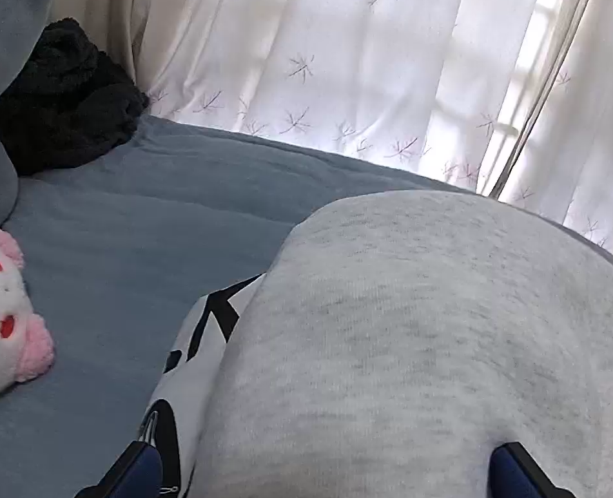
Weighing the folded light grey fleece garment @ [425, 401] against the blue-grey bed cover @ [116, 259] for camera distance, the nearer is the folded light grey fleece garment.
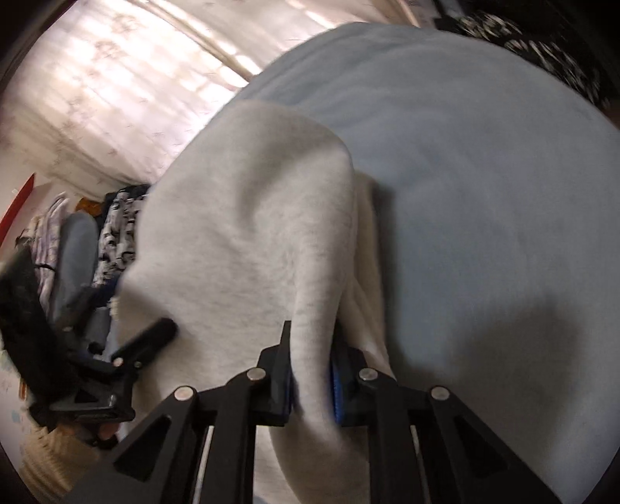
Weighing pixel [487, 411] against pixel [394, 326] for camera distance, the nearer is pixel [487, 411].
